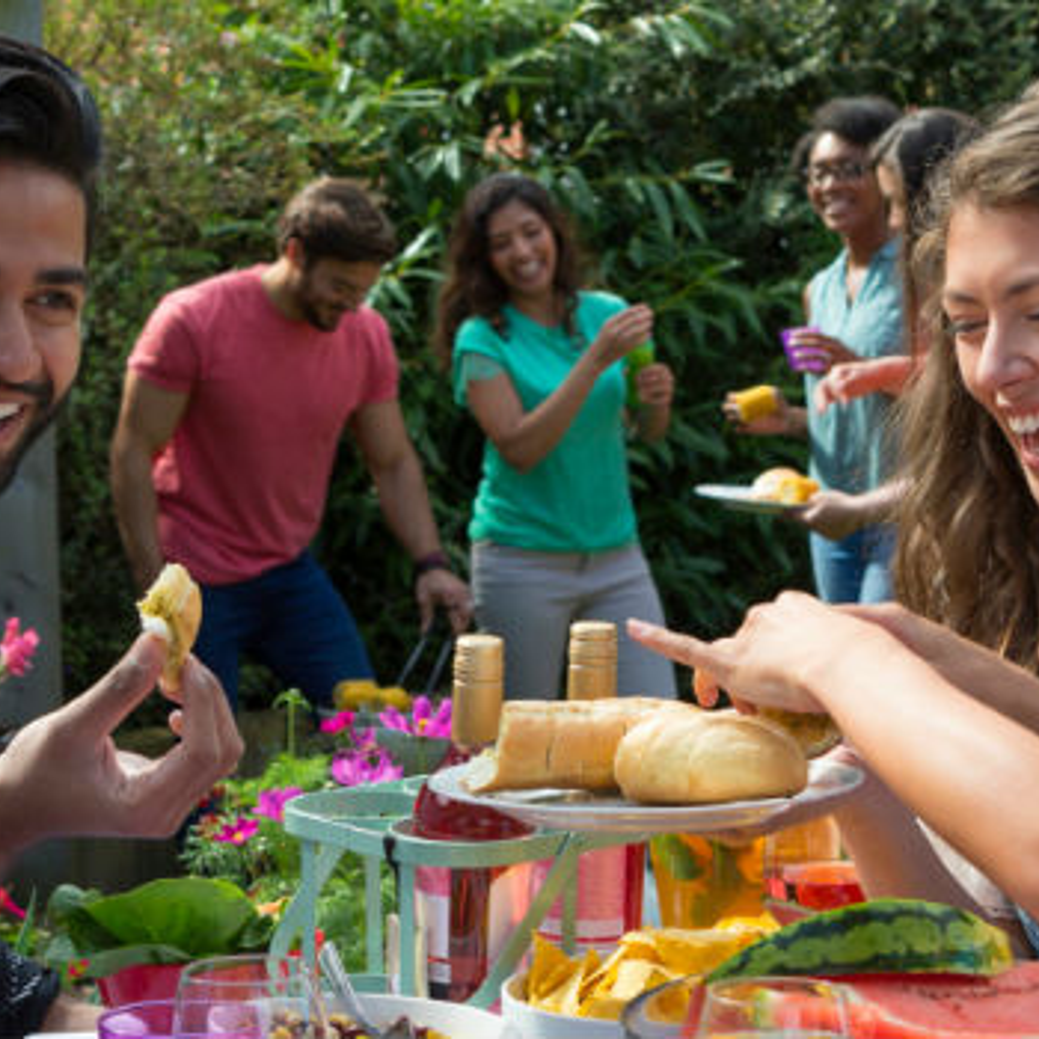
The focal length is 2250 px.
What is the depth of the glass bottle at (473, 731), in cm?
243.4
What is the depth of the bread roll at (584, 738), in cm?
227.3
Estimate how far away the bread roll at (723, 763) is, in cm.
218.6
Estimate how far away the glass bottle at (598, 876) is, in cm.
257.4
